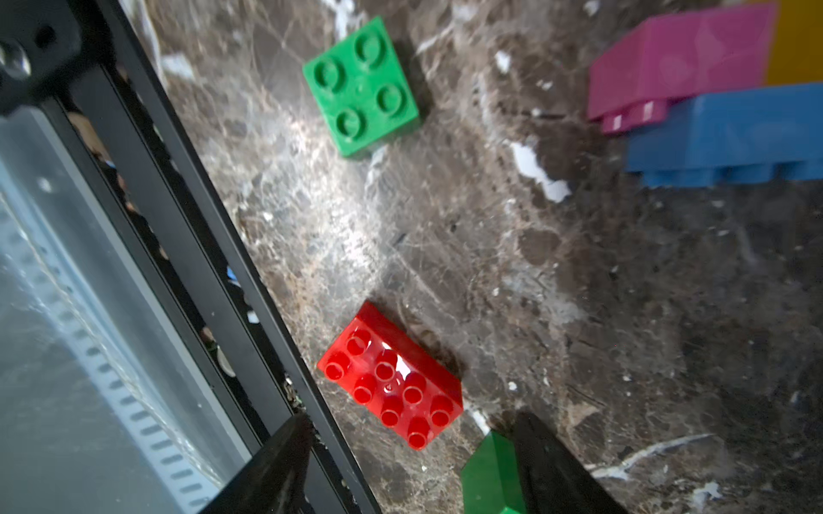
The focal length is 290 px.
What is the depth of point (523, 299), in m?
0.134
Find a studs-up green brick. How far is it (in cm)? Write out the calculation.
Pixel: (361, 84)
Edge pixels: (319, 108), (403, 71)
Size in the image = sqrt((403 - 319)^2 + (108 - 71)^2) = 92 px
Physical size: about 3.2 cm
Depth = focal length * physical size / size in the image = 290 * 3.2 / 92 = 10.1 cm
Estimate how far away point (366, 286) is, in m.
0.140
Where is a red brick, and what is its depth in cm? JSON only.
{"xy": [391, 378], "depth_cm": 12.4}
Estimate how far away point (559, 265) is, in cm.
12.8
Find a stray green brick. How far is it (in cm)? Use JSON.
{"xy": [490, 476], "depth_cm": 13.4}
